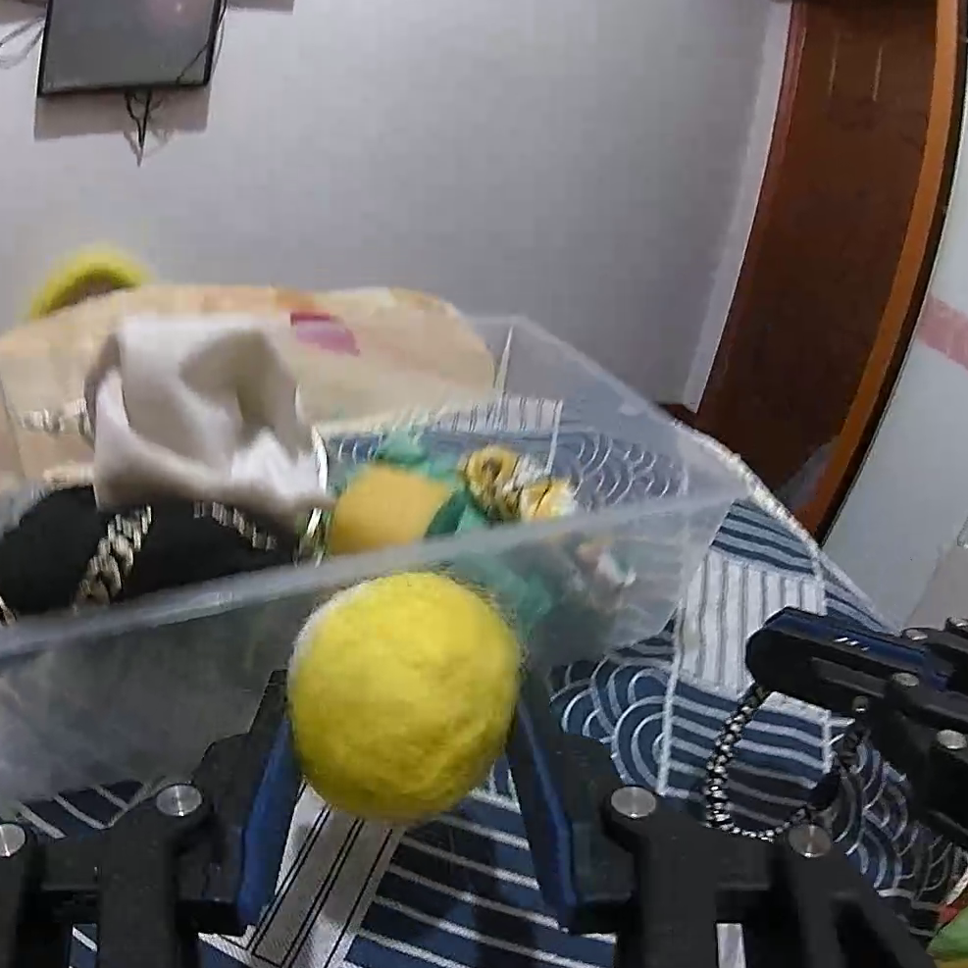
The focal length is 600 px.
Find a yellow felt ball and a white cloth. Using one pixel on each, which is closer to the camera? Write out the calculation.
Yellow felt ball: pixel (405, 665), depth ≈ 9.6 cm
White cloth: pixel (192, 404), depth ≈ 13.2 cm
Depths: 9.6 < 13.2
Answer: yellow felt ball
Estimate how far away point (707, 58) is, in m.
1.377
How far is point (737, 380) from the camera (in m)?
2.015
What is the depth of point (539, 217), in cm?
158.2
